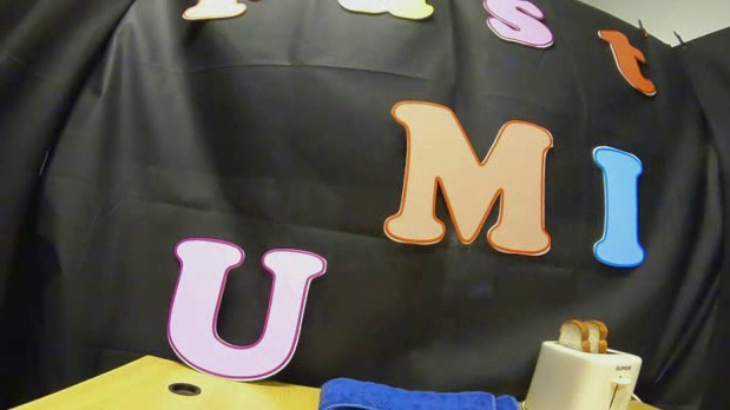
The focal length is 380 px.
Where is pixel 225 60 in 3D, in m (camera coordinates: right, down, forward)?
(-0.311, -0.408, 0.807)

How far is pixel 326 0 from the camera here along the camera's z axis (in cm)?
87.9

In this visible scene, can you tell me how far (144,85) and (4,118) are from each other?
1.169ft

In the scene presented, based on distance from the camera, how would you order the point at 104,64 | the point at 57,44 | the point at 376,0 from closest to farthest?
1. the point at 57,44
2. the point at 104,64
3. the point at 376,0

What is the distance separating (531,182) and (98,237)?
866 mm

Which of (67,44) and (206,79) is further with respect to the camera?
(206,79)

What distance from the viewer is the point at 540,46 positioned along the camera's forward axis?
0.825 m

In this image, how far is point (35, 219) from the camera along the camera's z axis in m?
0.494

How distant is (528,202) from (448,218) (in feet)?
0.582

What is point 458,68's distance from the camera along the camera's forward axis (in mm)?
805

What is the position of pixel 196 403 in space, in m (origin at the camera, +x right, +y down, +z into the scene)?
(-0.232, 0.320, 0.427)

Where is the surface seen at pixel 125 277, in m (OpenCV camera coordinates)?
(-0.466, 0.152, 0.618)

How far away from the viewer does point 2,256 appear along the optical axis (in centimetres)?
40.6

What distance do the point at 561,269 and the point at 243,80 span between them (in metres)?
0.811

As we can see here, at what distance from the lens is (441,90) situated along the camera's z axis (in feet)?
2.563

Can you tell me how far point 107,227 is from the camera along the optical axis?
61.0 cm

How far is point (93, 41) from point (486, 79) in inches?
34.76

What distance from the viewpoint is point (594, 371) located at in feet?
1.391

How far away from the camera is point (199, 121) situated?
752mm

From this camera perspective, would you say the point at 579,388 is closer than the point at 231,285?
Yes

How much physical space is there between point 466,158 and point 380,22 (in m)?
0.446

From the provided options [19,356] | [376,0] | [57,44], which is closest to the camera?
[19,356]

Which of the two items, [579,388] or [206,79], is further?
[206,79]
